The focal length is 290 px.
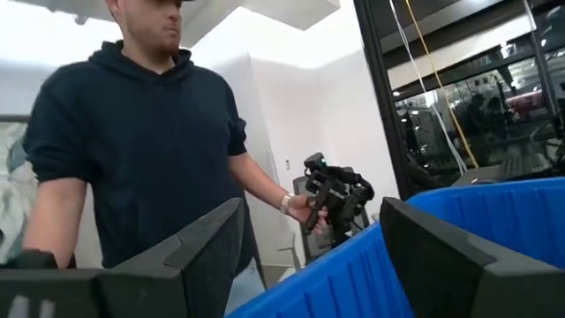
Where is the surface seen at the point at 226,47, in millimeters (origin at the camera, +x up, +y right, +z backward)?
(1358, -742, -3462)

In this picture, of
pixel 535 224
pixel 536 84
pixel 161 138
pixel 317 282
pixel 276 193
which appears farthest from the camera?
pixel 536 84

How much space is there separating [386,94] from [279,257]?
206.7 cm

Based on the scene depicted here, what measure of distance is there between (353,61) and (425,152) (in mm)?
1533

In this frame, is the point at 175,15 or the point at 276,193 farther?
the point at 276,193

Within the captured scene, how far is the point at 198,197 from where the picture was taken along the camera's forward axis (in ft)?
2.088

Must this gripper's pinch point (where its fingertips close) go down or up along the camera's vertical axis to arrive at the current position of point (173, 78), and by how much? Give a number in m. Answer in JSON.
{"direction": "up", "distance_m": 0.199}

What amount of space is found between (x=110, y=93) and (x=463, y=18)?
4.126 m

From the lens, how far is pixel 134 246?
1.881ft

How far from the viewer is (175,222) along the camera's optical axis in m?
0.603

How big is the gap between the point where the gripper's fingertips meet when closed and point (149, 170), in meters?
0.550

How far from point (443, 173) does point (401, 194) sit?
133.57 inches

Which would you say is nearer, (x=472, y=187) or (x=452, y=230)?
(x=452, y=230)

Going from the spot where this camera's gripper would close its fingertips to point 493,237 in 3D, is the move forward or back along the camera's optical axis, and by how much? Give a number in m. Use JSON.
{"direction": "forward", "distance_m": 0.308}

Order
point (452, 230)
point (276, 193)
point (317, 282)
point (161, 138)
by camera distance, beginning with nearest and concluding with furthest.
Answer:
point (452, 230) → point (317, 282) → point (161, 138) → point (276, 193)

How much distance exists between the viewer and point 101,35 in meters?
3.004

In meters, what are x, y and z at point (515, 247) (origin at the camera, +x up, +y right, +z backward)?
(-0.124, 0.320, -0.401)

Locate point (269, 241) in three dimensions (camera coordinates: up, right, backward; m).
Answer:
(-0.726, -0.160, -2.543)

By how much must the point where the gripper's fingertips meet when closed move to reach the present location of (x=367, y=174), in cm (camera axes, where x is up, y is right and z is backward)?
(-15.9, 94.0, -331.1)

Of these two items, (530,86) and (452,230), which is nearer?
(452,230)

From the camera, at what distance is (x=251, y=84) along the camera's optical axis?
3.313 m

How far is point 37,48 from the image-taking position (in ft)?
8.548

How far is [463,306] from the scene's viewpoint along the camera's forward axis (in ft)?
0.210

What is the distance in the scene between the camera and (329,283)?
0.927ft

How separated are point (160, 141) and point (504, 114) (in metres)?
4.068

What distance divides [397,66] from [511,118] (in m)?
1.501

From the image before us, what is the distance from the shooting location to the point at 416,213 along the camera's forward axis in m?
0.090
